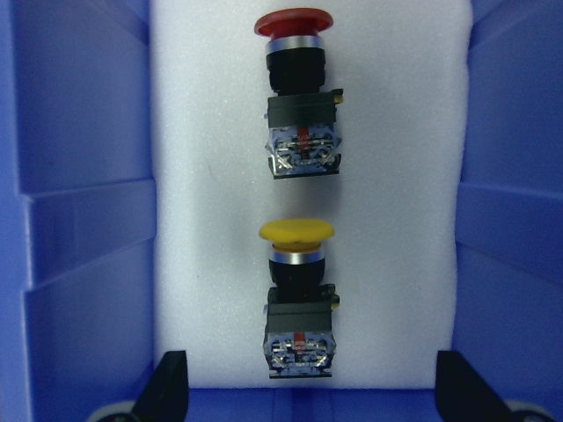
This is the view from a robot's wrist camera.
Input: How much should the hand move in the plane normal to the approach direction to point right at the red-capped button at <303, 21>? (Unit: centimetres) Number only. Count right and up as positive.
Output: (-0.4, 14.1)
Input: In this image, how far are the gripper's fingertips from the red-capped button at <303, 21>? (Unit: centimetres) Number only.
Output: 14.8
